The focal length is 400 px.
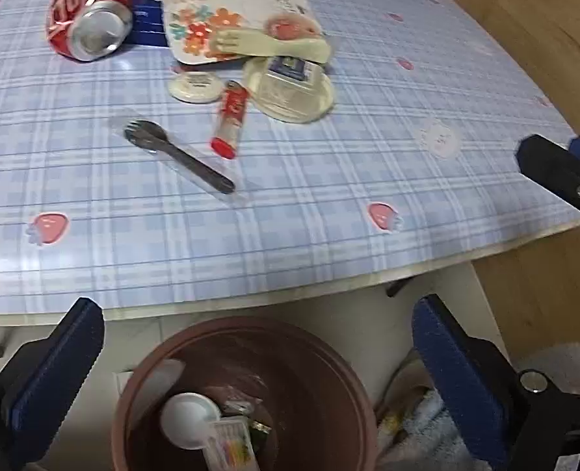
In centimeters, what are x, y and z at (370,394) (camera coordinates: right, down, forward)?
(16.2, 31.7, 74.3)

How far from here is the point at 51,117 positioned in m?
0.279

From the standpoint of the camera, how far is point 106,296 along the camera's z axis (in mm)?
240

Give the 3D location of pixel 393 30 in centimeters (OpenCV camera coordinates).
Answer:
(16.3, -30.3, 53.4)

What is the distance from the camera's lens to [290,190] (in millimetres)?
311

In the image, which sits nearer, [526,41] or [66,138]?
[66,138]

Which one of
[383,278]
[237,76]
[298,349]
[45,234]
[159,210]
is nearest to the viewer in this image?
[45,234]

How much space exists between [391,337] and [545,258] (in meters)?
0.397

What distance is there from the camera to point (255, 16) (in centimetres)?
35.7

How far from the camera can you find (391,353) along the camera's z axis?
0.807m

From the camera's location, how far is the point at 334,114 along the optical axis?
0.378 m

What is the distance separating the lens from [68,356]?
83mm

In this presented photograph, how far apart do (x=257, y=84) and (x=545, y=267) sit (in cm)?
78.5

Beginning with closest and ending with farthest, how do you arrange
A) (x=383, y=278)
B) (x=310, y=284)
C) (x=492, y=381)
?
(x=492, y=381) → (x=310, y=284) → (x=383, y=278)

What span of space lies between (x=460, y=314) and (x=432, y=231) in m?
0.668

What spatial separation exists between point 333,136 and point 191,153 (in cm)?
13.4

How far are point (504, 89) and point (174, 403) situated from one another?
0.693m

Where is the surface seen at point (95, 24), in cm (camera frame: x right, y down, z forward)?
(-17.4, -18.7, 29.2)

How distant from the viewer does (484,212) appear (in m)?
0.370

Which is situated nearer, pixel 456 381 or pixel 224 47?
pixel 456 381

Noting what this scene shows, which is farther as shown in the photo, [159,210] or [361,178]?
[361,178]

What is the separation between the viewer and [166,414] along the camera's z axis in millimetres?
508

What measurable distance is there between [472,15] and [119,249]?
95.3 cm
